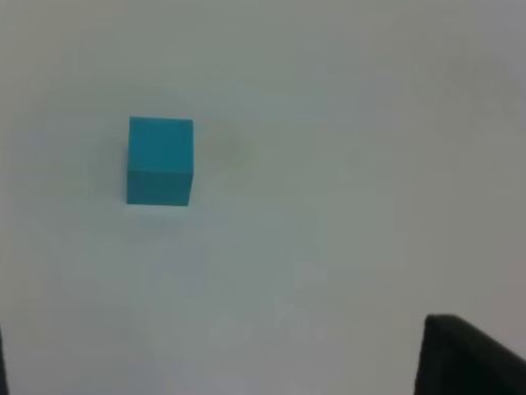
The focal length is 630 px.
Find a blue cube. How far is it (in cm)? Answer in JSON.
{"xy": [161, 143], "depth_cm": 37.1}
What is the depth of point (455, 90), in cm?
47.5
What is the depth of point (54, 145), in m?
0.412
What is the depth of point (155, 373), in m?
0.329
